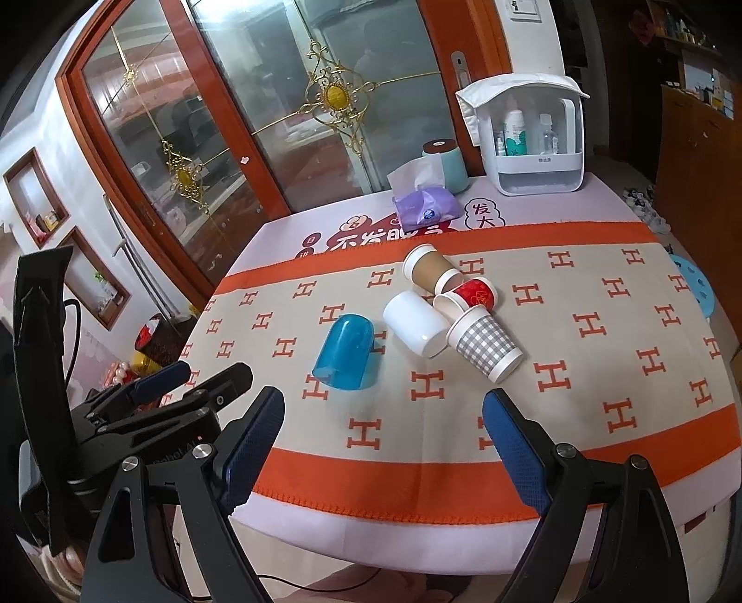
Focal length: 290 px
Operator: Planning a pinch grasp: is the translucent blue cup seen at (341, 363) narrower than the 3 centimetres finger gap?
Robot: Nope
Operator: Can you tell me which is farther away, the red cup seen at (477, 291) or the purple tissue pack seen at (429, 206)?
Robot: The purple tissue pack
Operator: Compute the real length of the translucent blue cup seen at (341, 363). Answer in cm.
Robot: Approx. 11.6 centimetres
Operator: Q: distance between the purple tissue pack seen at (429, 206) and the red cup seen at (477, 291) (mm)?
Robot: Approx. 304 millimetres
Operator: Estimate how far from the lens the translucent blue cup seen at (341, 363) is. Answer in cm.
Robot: Approx. 39.7 centimetres
